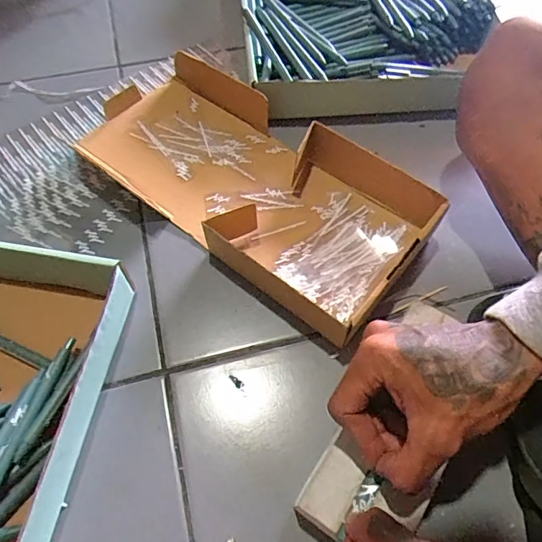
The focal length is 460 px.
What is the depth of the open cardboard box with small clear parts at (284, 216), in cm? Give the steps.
Edges: (127, 87), (393, 286)
True span ≈ 33.8 cm
Span in the image = √((393 - 127)² + (286 - 87)²) = 332 px
Depth = focal length · true span / span in the image = 460 · 33.8 / 332 = 46.8 cm
